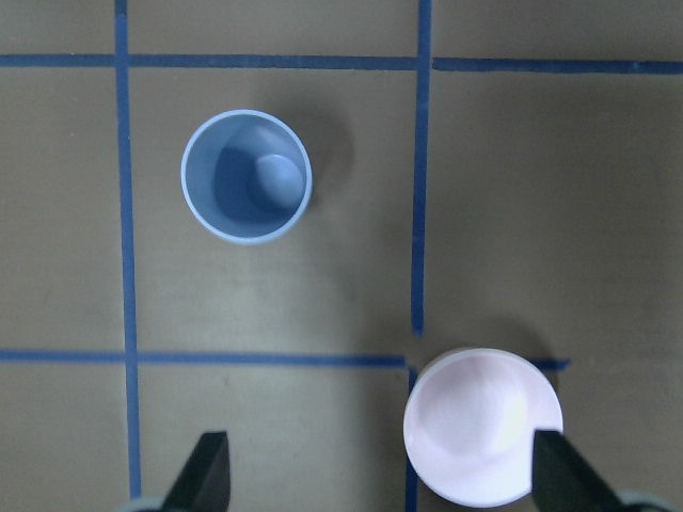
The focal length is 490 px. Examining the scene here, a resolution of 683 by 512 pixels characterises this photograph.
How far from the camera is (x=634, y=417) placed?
41.4cm

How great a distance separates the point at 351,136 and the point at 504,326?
0.200m

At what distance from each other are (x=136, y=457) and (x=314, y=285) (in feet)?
0.712

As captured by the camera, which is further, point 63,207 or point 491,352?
point 63,207

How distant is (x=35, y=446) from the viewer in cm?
42.7

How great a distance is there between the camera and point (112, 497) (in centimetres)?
43.1

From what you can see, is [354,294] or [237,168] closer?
[237,168]

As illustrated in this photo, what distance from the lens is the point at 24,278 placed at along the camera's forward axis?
0.412 meters

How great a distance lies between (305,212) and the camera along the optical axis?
15.86 inches

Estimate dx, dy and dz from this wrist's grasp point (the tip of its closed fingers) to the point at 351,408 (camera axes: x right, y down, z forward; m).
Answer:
(-0.007, 0.071, 0.258)

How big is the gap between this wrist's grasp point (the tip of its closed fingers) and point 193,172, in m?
0.223

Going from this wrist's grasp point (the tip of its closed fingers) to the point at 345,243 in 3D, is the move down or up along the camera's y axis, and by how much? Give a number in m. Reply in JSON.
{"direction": "up", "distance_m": 0.068}

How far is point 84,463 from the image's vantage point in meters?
0.428

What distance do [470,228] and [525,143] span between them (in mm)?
80

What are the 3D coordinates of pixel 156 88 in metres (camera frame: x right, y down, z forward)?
(-0.151, -0.134, 0.393)

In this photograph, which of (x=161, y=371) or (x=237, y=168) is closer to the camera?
(x=237, y=168)

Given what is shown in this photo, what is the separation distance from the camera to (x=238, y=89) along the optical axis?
39.3 centimetres

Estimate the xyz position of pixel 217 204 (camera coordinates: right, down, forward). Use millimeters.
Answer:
(-89, -35, 341)

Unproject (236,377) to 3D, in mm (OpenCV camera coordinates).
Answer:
(-93, 103, 417)

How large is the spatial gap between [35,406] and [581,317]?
46.8cm

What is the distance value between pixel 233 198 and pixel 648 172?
328 millimetres

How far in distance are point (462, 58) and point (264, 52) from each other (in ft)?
0.512

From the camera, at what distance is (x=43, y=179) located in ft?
1.322

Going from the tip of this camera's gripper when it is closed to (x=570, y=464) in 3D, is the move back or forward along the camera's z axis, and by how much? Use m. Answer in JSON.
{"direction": "back", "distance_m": 0.038}

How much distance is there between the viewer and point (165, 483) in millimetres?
429
